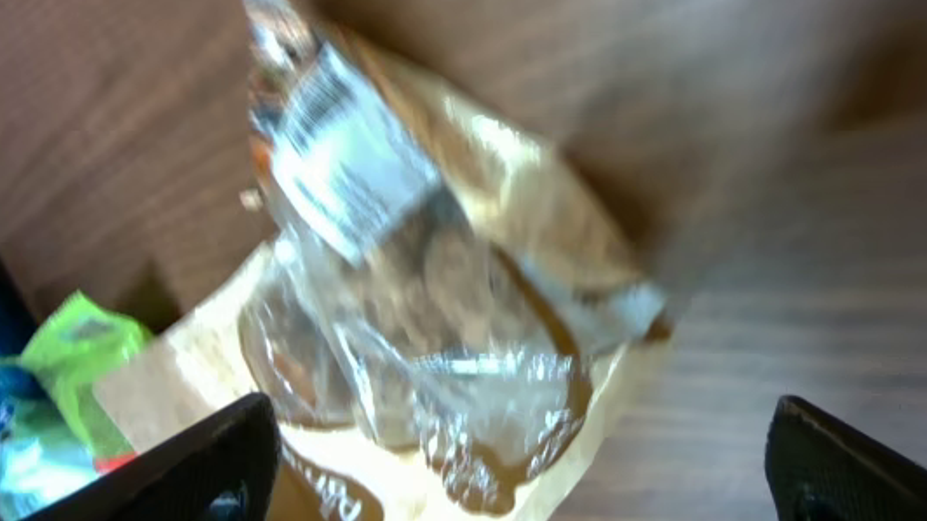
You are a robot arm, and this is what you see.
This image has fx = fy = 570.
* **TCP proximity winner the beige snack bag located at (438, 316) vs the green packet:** the beige snack bag
